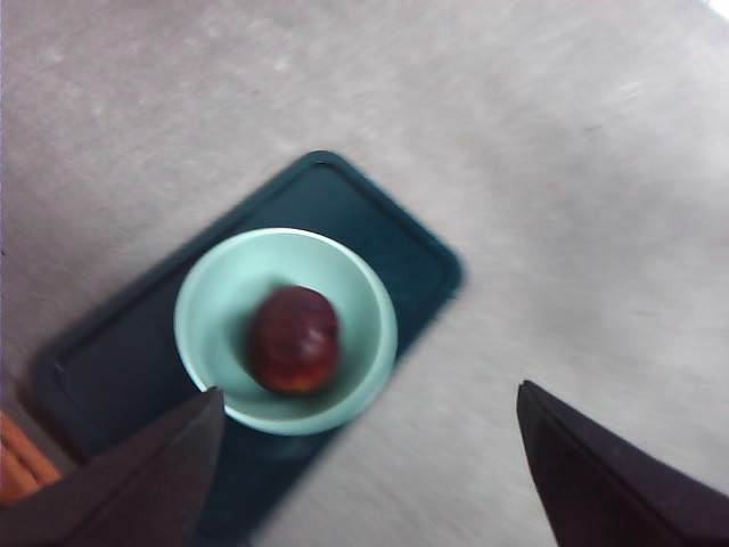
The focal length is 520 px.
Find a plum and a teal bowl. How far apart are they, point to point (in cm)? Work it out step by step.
Plum: pixel (292, 344), depth: about 30.6 cm
Teal bowl: pixel (254, 262), depth: about 33.6 cm
Difference across the image: about 5.7 cm
Depth difference = 33.6 - 30.6 = 3.0 cm
Distance = sqrt(difference across the image^2 + depth difference^2) = sqrt(5.7^2 + 3.0^2) = 6.4 cm
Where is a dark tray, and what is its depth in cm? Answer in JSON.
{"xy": [115, 375], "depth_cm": 31.4}
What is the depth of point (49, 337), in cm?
31.8
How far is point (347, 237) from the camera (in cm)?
39.8
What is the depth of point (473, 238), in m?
0.428
